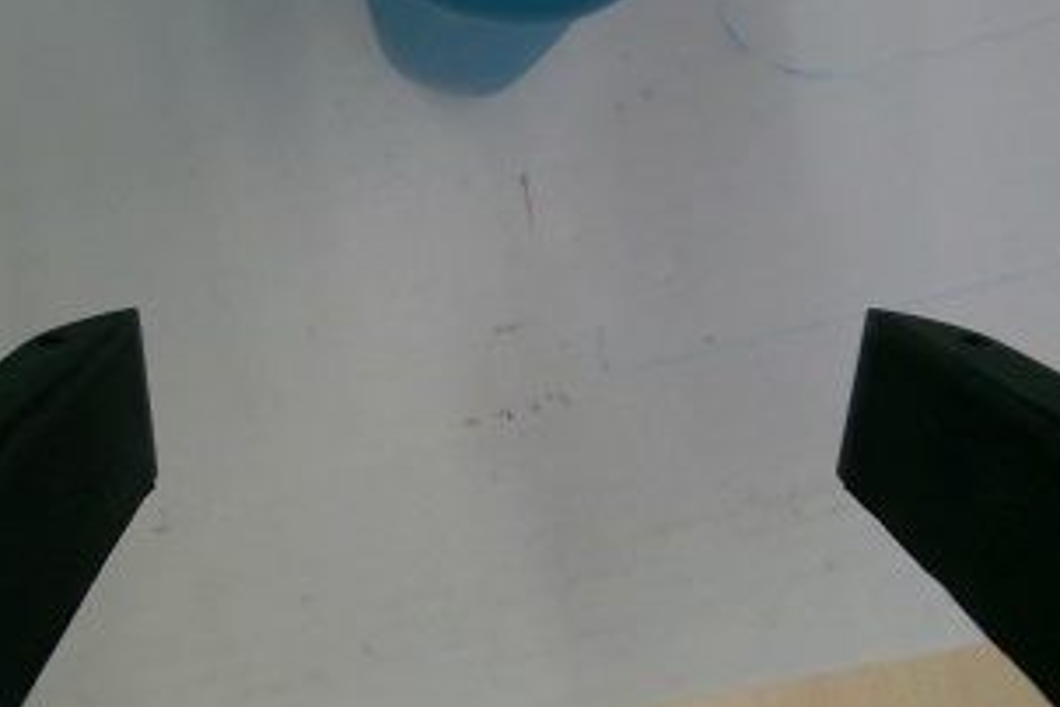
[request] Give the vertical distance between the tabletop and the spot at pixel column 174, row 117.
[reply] 0 millimetres
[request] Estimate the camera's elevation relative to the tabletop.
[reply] 227 millimetres
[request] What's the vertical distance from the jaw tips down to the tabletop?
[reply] 118 millimetres
